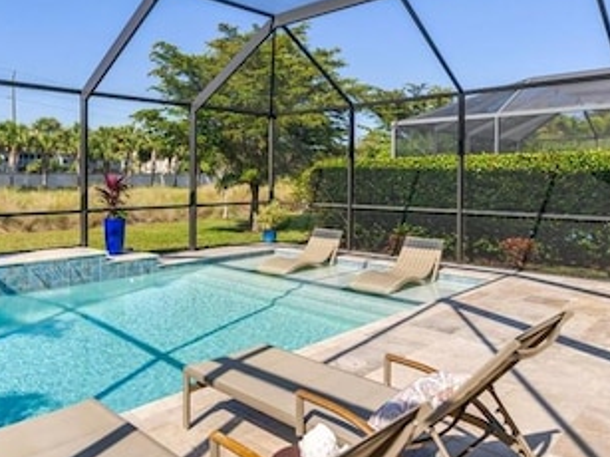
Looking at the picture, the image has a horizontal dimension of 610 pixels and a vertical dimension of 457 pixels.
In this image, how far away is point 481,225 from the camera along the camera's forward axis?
35.7 ft

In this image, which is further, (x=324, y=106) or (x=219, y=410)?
(x=324, y=106)

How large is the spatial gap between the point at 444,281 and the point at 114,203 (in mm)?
6322

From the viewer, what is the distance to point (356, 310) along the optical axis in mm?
7989

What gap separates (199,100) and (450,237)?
5.75m

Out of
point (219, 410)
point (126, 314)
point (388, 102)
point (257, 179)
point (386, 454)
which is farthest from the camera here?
point (257, 179)

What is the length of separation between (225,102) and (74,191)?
6.84 meters

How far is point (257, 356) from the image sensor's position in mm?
4137

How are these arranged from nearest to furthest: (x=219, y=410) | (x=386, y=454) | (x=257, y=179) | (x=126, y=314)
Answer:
(x=386, y=454) → (x=219, y=410) → (x=126, y=314) → (x=257, y=179)

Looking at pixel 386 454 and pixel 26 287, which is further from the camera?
pixel 26 287

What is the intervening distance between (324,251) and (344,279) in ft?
2.50

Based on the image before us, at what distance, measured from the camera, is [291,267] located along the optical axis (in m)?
9.86

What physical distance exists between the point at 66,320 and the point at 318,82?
7720 mm

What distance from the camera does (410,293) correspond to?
882cm

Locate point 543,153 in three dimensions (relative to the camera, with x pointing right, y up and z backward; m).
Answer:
(4.34, 1.45, -10.44)

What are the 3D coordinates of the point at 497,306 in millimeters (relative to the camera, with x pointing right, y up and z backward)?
(2437, -980, -7415)

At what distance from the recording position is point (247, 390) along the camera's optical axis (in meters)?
3.51

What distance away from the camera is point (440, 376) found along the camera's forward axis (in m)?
2.91

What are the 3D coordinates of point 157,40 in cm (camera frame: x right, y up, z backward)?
(-281, 357, -932)

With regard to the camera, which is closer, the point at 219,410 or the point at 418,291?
the point at 219,410

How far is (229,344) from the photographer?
633 cm

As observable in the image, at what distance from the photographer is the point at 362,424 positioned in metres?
2.80

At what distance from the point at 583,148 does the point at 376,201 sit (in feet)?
13.3
